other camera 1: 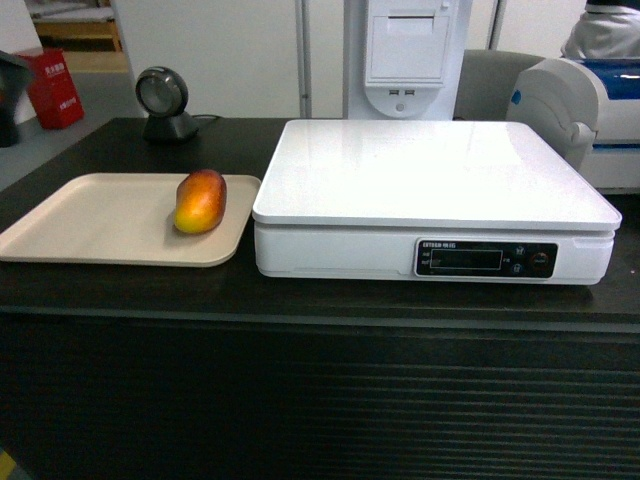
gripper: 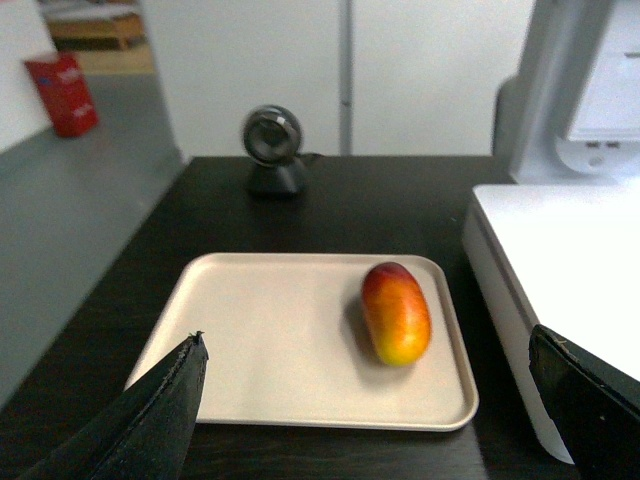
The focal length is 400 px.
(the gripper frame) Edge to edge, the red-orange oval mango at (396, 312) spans 5.8 cm.
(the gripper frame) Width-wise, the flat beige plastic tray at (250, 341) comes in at 30.4 cm.
